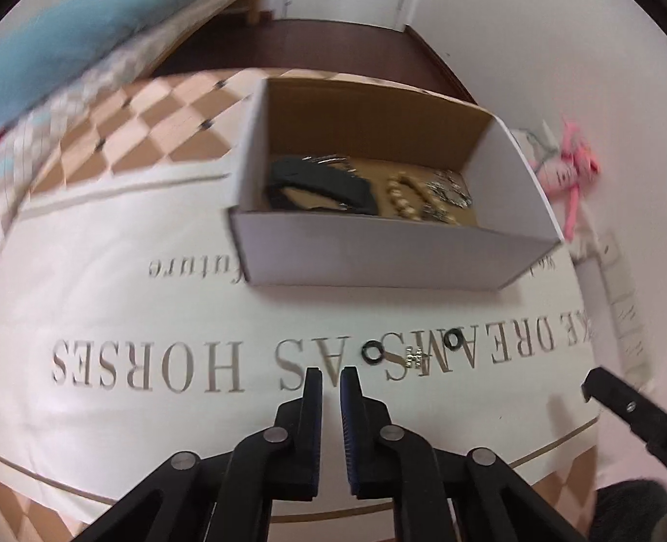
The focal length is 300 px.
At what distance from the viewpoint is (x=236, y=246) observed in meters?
0.135

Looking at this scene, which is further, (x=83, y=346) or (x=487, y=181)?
(x=487, y=181)

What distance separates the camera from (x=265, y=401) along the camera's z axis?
5.72 inches

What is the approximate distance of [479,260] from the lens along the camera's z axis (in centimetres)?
15.4

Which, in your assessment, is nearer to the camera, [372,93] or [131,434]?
[131,434]

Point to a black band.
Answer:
(324,187)

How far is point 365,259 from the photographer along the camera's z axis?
0.495 feet

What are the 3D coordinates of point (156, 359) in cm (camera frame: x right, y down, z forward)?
(-10.2, 4.9, 14.5)

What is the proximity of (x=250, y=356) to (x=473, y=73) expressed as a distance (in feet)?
4.949

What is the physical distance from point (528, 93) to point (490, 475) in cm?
117.9

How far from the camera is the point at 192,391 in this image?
5.55 inches

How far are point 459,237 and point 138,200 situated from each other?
0.223 metres

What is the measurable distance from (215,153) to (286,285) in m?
0.135

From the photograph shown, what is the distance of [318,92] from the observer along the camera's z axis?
6.98 inches

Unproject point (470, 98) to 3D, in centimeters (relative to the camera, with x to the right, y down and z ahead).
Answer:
(63.8, -81.8, 111.9)

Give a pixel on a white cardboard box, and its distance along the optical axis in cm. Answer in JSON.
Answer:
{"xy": [372, 255], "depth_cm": 14.7}

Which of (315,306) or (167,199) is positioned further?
(167,199)

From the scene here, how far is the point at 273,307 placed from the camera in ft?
0.558

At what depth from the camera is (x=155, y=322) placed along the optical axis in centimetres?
15.4
